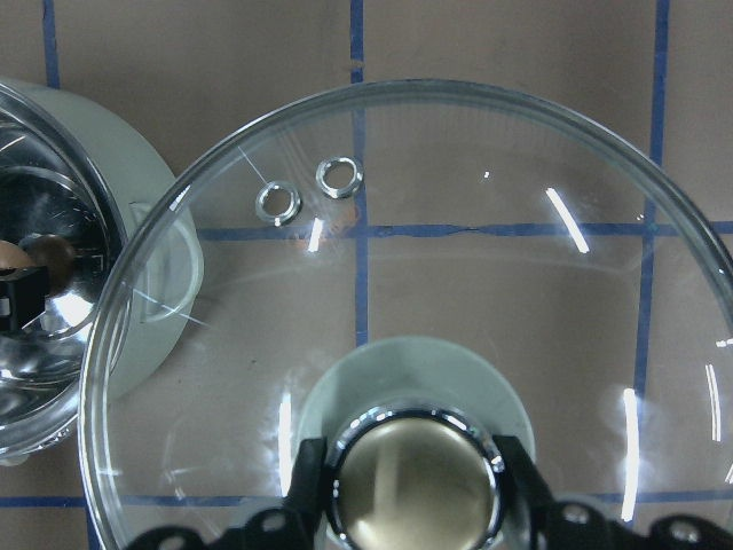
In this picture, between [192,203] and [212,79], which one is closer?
[192,203]

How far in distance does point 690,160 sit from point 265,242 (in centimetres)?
34.1

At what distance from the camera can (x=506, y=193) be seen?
0.400 m

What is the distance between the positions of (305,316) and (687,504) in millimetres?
338

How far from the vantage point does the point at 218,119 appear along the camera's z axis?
424 mm

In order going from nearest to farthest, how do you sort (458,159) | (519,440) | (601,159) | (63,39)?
(519,440) < (601,159) < (458,159) < (63,39)

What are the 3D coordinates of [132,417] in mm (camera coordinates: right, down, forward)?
(-182, 110, 410)

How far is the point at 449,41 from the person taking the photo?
41.3 cm

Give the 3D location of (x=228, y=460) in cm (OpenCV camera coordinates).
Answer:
(-10.8, 14.2, 41.0)

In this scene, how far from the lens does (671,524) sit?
0.340 feet

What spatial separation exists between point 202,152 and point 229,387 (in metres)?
0.188

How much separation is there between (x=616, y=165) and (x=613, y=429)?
332mm

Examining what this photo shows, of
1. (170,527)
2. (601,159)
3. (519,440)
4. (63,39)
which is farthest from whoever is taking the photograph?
(63,39)

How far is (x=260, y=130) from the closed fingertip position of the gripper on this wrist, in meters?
0.124

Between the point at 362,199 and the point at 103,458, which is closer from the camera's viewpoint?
the point at 103,458

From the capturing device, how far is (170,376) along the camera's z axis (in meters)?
0.419

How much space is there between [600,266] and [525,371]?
4.16 inches

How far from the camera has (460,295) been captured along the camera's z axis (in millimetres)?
439

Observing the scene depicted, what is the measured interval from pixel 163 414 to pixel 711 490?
44.1cm

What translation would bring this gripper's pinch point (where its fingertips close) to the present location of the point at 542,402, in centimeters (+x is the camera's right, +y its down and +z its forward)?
(13.5, 5.0, 28.9)

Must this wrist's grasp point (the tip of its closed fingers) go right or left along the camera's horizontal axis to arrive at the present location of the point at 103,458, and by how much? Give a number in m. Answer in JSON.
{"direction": "left", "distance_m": 0.108}

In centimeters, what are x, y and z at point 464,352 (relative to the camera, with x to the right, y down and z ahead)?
(2.9, 2.3, 16.1)

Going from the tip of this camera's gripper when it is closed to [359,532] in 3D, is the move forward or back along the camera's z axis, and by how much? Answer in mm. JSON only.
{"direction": "back", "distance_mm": 29}

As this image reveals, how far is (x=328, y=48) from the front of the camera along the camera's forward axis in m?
0.415

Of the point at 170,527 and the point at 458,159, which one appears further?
the point at 458,159

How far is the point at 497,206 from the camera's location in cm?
41.5

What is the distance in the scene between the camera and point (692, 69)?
1.354 feet
